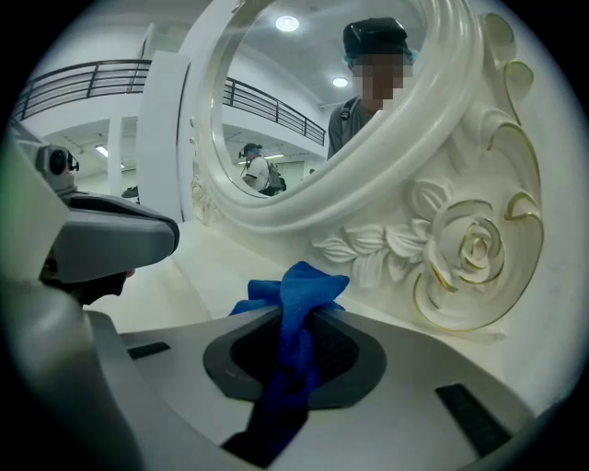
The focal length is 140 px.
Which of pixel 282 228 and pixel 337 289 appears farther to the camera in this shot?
pixel 282 228

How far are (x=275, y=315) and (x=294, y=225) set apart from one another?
0.094 meters

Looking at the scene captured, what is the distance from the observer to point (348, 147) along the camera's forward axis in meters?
0.104

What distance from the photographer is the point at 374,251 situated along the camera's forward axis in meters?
0.114

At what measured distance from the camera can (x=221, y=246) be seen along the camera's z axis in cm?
25.9

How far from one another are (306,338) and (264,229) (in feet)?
0.450

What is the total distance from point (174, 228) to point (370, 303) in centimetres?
18.5

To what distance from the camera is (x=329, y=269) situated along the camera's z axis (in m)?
0.151

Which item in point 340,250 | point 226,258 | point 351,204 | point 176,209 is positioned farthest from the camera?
point 176,209

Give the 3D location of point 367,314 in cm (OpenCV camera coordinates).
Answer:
(7.5, 8.1, 12.3)

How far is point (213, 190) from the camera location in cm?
25.7

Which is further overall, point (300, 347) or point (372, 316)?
point (372, 316)

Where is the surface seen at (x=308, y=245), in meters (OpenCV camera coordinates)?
(0.015, 0.011, 0.158)

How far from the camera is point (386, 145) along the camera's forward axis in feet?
0.272

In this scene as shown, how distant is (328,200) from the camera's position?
4.83 inches

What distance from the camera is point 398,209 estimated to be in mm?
92

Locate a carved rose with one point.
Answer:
(473,248)

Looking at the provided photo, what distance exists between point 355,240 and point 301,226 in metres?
0.057
